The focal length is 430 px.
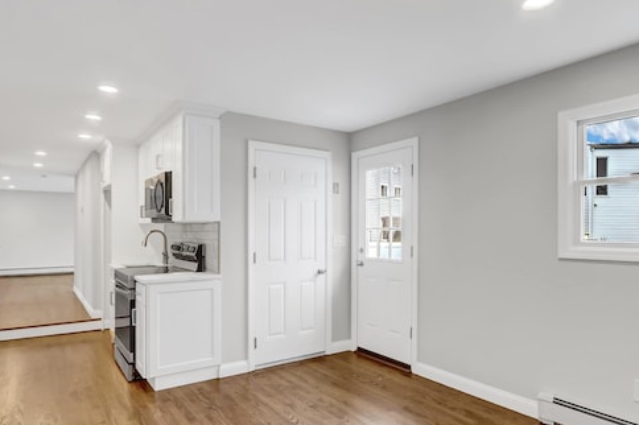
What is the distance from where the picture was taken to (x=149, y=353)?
351 centimetres

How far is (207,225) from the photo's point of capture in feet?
13.9

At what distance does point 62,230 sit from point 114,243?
26.6ft

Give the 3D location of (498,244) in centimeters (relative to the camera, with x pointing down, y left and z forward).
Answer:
(25, -138, 326)

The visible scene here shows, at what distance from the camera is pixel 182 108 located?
12.5 ft

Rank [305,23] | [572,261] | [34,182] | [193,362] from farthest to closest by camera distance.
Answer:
[34,182], [193,362], [572,261], [305,23]

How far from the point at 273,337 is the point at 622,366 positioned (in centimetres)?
284

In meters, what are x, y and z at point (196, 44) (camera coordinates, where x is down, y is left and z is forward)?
(-0.99, 0.73, 2.60)

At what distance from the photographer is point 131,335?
377cm

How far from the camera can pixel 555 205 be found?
2916 millimetres

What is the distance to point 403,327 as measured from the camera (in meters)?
4.07

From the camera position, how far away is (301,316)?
4.37 m

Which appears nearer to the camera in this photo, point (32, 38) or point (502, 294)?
point (32, 38)

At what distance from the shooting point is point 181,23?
2333mm

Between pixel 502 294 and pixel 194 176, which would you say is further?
pixel 194 176

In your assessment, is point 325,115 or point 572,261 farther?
point 325,115

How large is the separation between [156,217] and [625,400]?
162 inches

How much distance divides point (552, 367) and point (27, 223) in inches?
502

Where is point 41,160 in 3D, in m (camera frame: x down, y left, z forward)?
(-0.80, 4.32, 6.82)

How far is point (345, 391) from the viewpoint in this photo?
349 centimetres

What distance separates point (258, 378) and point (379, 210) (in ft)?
6.64

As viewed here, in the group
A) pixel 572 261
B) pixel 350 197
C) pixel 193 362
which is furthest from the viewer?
pixel 350 197

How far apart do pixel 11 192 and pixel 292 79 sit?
11432 mm
